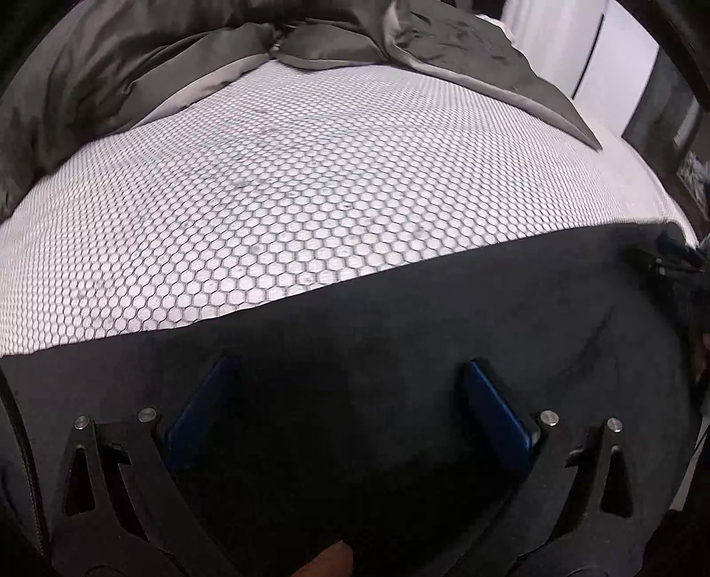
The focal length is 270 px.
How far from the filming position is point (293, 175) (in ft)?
0.590

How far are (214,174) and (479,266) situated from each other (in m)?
0.206

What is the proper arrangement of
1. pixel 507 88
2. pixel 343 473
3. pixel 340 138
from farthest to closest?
1. pixel 507 88
2. pixel 340 138
3. pixel 343 473

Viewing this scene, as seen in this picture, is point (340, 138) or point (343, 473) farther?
point (340, 138)

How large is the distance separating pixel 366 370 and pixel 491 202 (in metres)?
0.155

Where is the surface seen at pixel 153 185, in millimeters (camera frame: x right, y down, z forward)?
(-171, -89, 176)

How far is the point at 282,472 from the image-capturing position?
0.098 meters

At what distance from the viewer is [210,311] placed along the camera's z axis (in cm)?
12.4

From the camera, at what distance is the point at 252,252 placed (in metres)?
0.143

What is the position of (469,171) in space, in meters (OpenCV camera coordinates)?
(0.101, -0.100, 0.199)

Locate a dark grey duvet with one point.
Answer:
(133, 76)

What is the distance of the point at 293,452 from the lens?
0.104 metres

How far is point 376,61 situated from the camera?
1.158 feet

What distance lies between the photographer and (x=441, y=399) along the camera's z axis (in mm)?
118

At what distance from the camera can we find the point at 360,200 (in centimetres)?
16.9

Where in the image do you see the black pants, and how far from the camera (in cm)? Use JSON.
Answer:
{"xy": [400, 320], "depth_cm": 13.9}

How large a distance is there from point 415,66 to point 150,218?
48.2 centimetres

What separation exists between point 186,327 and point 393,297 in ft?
0.364

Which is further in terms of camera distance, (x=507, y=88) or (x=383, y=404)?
(x=507, y=88)
